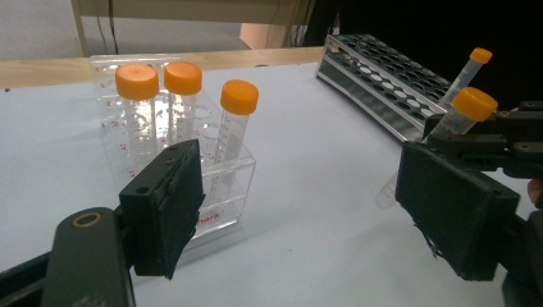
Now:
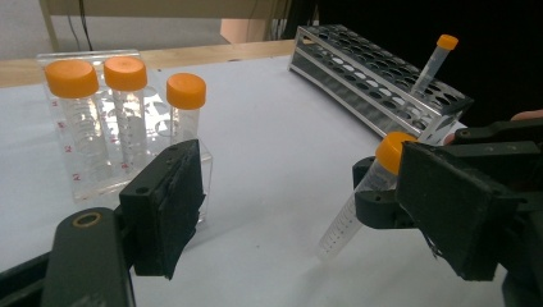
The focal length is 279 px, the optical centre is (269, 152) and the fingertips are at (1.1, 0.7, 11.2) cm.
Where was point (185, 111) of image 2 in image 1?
[235, 116]
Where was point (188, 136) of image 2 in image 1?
[233, 139]
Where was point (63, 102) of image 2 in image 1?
[125, 103]
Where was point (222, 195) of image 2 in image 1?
[258, 197]
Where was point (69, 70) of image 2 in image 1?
[136, 74]
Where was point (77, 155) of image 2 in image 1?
[130, 153]
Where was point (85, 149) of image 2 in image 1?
[136, 147]
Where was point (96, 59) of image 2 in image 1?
[145, 62]
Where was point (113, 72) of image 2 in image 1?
[174, 77]
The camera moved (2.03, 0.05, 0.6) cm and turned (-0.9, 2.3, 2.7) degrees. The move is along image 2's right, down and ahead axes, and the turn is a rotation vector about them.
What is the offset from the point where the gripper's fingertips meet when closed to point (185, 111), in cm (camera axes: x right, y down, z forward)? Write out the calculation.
Match in image 1: (235, 116)
Lens distortion: small
With the camera's turn undone = (235, 116) rotated by (0.9, -2.3, -2.7) degrees = (222, 113)
Disparity in x = 222 - 185 = 37 px
Pixels from centre = 222 - 269 = -47 px
Depth = (focal length * move right - pixels from centre * move ahead) / disparity = (279 * 2.03 - (-47) * 0.6) / 37 = (566.37 - (-28.2)) / 37 = 594.57 / 37 = 16.1 cm
Right of the camera = (x - centre x) * depth / focal length = (185 - 269) * 16.1 / 279 = -4.8 cm
Down from the camera = (y - centre y) * depth / focal length = (111 - 152) * 16.1 / 279 = -2.4 cm
Offset = (right, down, depth) - fingertips = (-4.8, -2.4, 16.1) - (1.1, 0.7, 11.2) = (-5.9, -3.1, 4.9) cm
Between the fingers? no
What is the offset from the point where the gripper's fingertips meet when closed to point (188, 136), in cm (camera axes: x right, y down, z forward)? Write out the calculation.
Match in image 1: (233, 139)
Lens distortion: small
With the camera's turn undone = (233, 139) rotated by (0.9, -2.3, -2.7) degrees = (221, 137)
Disparity in x = 221 - 188 = 33 px
Pixels from centre = 221 - 269 = -48 px
Depth = (focal length * move right - pixels from centre * move ahead) / disparity = (279 * 2.03 - (-48) * 0.6) / 33 = (566.37 - (-28.8)) / 33 = 595.17 / 33 = 18.0 cm
Right of the camera = (x - centre x) * depth / focal length = (188 - 269) * 18.0 / 279 = -5.2 cm
Down from the camera = (y - centre y) * depth / focal length = (136 - 152) * 18.0 / 279 = -1.0 cm
Offset = (right, down, depth) - fingertips = (-5.2, -1.0, 18.0) - (1.1, 0.7, 11.2) = (-6.3, -1.7, 6.8) cm
Between the fingers? no
